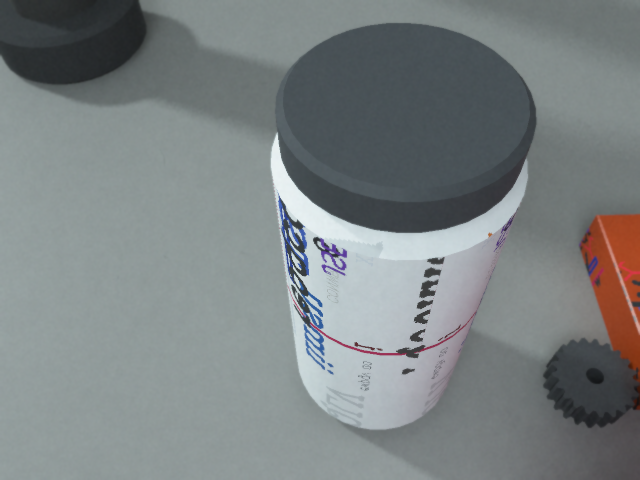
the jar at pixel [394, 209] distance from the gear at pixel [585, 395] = 158 mm.
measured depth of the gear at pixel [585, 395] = 234 mm.
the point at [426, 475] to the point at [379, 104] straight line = 159 mm.
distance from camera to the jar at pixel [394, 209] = 125 mm.
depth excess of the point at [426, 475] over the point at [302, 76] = 87 mm.
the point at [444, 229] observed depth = 135 mm.
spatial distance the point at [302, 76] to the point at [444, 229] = 51 mm.
